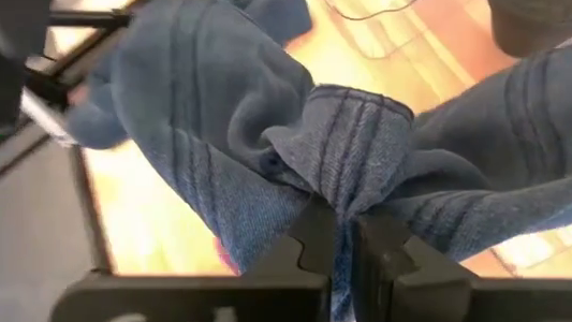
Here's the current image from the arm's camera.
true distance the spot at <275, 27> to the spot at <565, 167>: 17.1in.
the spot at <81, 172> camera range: 24.3in.
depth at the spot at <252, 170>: 4.8in.
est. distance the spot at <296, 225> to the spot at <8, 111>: 5.7in.
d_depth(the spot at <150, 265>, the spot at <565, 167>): 15.2in.
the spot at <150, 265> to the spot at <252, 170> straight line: 17.7in.
